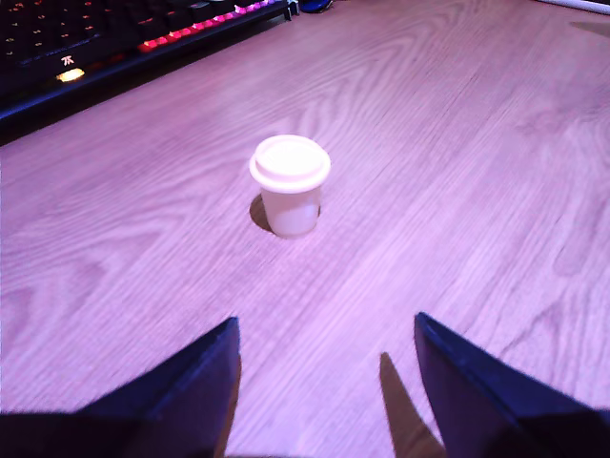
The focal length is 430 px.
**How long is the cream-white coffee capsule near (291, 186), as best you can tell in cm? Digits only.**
4.8

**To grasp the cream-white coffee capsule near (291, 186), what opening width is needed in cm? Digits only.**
3.1

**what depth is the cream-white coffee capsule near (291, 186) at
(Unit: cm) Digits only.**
18.4

